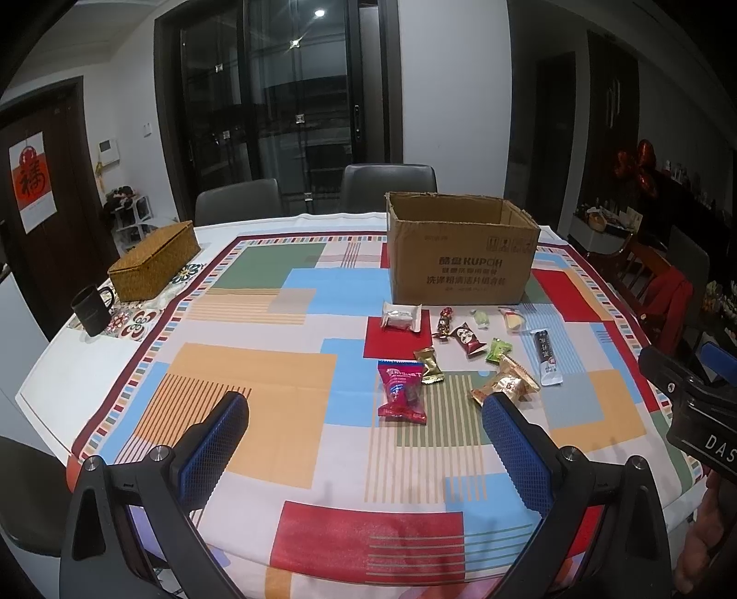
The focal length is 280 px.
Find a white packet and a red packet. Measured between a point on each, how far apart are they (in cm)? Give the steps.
White packet: at (401, 317), depth: about 40.4 cm
Red packet: at (402, 392), depth: about 29.5 cm
Offset across the image: about 8.0 cm
Depth offset = 40.4 - 29.5 = 10.9 cm
Total distance = sqrt(offset across the image^2 + depth offset^2) = sqrt(8.0^2 + 10.9^2) = 13.5 cm
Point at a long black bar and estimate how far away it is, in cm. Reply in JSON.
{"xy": [547, 356], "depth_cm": 33.4}
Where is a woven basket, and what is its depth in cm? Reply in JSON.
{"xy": [155, 267], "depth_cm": 52.0}
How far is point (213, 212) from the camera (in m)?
0.906
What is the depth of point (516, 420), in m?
0.082
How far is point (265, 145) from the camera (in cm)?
143.5
